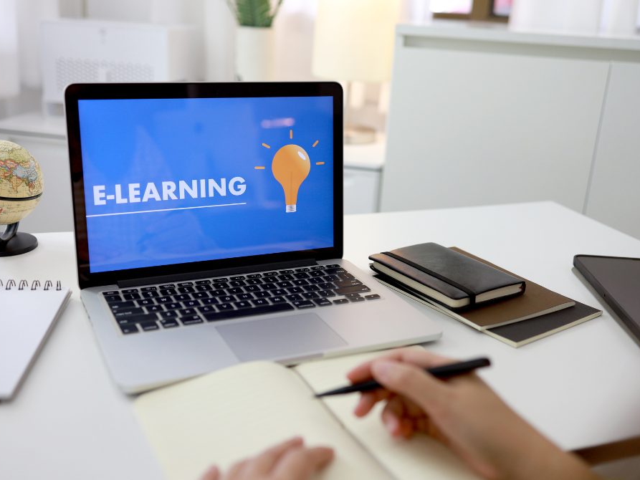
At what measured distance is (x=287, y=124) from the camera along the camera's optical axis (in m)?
0.93

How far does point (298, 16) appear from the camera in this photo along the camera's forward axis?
252 cm

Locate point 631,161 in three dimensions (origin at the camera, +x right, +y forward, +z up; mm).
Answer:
(944, 2024, 238)

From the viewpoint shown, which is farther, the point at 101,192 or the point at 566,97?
the point at 566,97

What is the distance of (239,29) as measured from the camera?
7.32 ft

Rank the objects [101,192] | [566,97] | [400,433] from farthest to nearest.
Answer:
[566,97] → [101,192] → [400,433]

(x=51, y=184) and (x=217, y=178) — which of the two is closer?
(x=217, y=178)

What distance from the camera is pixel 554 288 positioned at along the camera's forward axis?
976 mm

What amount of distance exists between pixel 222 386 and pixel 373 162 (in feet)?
5.28

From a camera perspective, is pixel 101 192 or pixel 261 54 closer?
pixel 101 192

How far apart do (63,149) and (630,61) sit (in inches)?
69.9

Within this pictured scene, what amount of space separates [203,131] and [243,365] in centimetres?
36

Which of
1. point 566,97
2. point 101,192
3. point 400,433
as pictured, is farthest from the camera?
point 566,97

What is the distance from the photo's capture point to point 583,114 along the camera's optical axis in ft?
6.59

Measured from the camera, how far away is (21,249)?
39.2 inches

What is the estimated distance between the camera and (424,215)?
1.30 m

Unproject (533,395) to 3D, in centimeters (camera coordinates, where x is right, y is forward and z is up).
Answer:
(22, 69, -16)

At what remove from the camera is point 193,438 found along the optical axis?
572 mm

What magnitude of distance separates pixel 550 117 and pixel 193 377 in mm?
1683

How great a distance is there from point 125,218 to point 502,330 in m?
0.49

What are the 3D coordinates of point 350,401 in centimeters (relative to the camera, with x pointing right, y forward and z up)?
(3, 65, -16)

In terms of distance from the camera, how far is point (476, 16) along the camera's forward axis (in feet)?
8.38

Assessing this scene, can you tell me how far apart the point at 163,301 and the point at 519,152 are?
5.11ft
